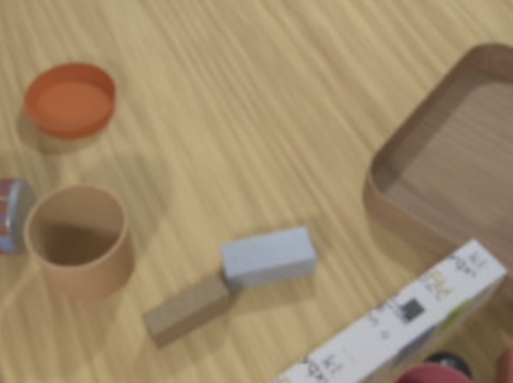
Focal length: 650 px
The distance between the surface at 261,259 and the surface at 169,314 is 0.09 metres.
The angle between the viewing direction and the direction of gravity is 35°.
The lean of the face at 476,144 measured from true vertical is 90°.
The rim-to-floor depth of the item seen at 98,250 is 0.06 metres.
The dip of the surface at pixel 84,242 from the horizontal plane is 1°.
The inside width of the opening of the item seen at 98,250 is 0.08 metres.
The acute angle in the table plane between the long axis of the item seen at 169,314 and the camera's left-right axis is 32°.
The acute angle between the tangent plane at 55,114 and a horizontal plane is 0°.
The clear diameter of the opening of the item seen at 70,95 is 0.09 metres.
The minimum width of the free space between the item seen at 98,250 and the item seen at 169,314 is 0.04 metres.
